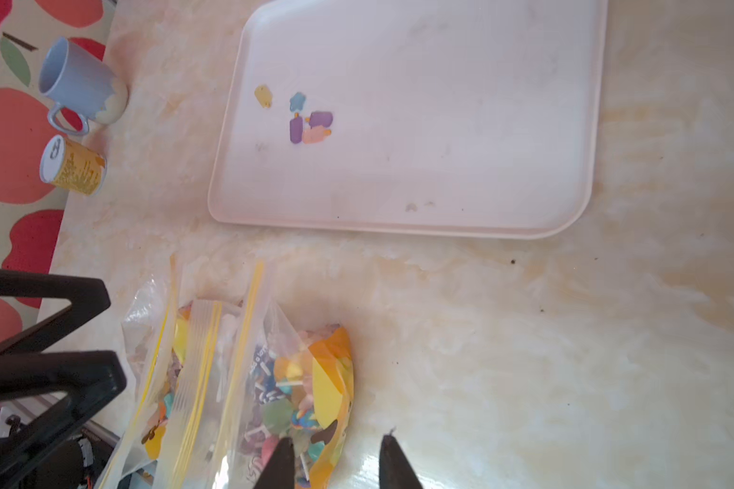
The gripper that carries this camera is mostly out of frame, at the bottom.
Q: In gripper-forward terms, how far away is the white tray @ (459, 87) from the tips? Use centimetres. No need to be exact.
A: Approximately 26 cm
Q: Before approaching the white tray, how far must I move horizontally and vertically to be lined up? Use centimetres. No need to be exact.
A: 11 cm right; 10 cm up
